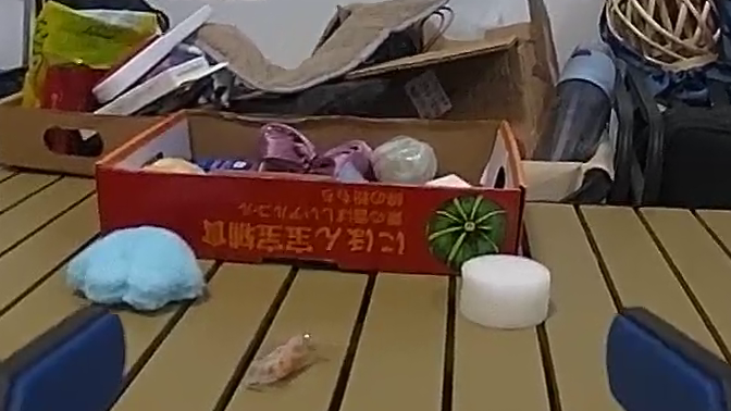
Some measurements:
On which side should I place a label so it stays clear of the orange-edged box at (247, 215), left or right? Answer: Right.
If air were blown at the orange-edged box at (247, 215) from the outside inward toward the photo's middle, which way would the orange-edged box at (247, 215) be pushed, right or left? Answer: Right.
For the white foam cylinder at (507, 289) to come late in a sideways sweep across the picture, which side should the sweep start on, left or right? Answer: Left.
